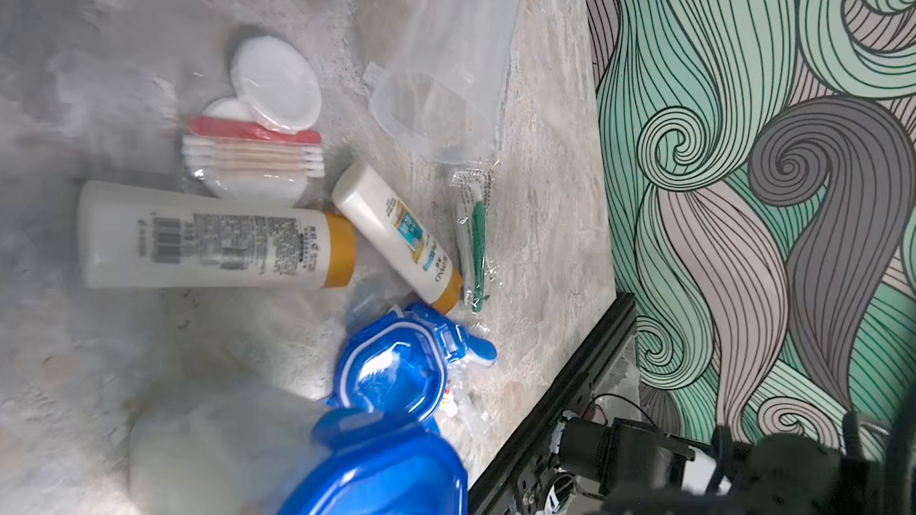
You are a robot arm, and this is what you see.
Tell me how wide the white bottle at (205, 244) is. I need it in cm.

3.9

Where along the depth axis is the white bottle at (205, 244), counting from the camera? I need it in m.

0.189

